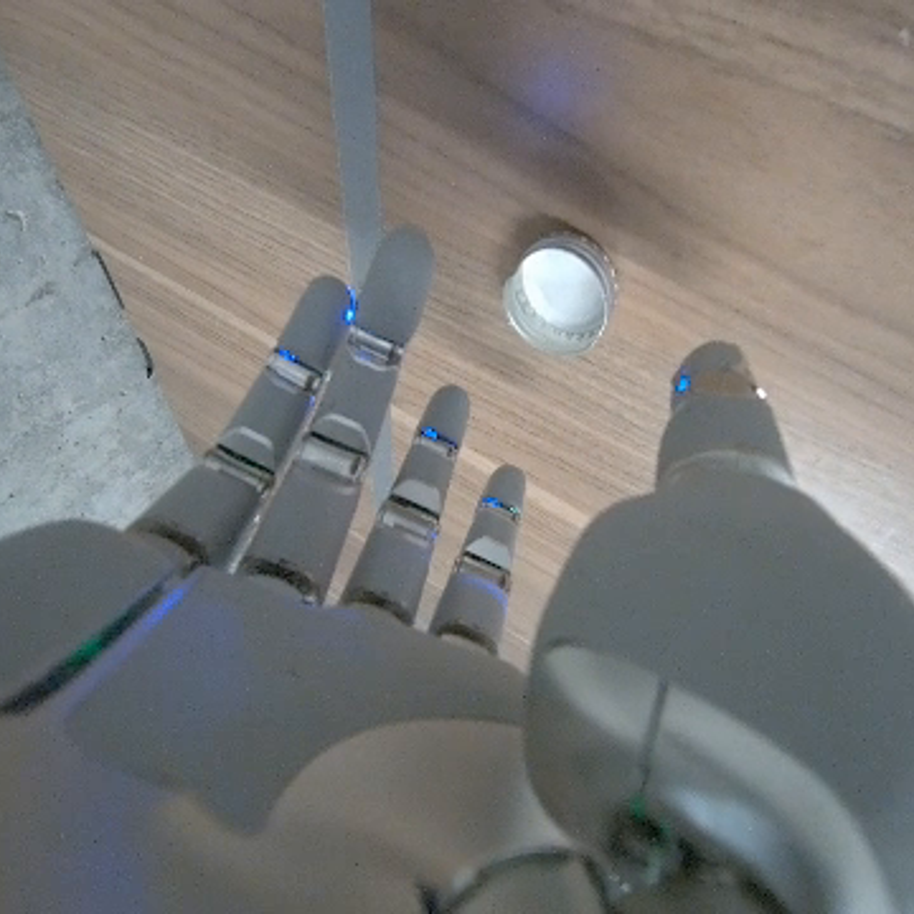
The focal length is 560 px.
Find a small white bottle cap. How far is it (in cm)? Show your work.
Location: (564, 280)
Edges: (531, 344), (593, 242)
Span in the image = sqrt((593 - 531)^2 + (344 - 242)^2) = 119 px
Physical span ≈ 4.2 cm
Distance = focal length * physical span / span in the image = 560 * 4.2 / 119 = 19.8 cm
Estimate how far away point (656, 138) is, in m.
0.15
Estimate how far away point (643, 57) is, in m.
0.14
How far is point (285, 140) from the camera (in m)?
0.22
